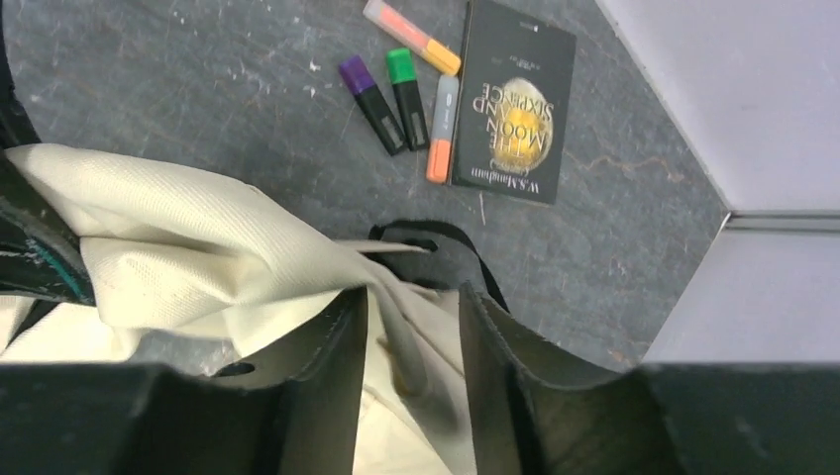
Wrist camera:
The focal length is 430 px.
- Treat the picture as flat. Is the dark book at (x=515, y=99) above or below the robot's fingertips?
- above
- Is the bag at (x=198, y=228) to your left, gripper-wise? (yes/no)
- yes
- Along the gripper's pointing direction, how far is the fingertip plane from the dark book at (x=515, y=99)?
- 36.2 cm
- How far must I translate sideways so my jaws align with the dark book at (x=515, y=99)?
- right by 11.6 cm
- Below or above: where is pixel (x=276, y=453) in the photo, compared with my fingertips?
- below
